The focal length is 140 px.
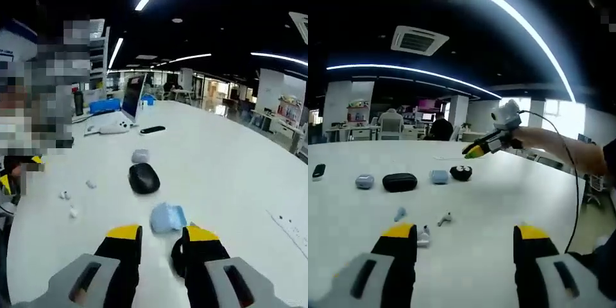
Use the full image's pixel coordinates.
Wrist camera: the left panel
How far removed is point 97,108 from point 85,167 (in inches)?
33.31

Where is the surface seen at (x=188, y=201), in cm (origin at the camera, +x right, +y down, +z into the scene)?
(6.9, 9.5, 25.1)

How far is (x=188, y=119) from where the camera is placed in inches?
31.60

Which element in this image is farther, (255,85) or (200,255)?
(255,85)

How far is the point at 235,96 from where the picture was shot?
16.456 feet

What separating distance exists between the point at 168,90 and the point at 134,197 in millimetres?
6213

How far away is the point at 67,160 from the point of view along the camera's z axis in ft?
1.261

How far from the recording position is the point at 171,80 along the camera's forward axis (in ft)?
19.206

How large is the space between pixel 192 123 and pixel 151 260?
0.702 meters

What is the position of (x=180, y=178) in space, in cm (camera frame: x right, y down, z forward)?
(6.4, 5.8, 31.7)

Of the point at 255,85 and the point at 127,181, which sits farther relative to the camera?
the point at 255,85

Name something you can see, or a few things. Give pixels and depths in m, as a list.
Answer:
- light blue case [168, 218]: 0.186 m
- fuzzy case [178, 258]: 0.133 m
- blue box [106, 106]: 1.038 m
- laptop [132, 95]: 0.673 m
- dark remote [152, 129]: 0.569 m

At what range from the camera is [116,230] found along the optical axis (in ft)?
0.289

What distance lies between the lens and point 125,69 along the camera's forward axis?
18.799 ft

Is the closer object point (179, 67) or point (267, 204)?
point (267, 204)

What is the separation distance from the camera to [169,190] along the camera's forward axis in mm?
282

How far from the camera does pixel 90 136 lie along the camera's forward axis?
0.544 meters

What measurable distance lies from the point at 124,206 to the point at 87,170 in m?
0.170
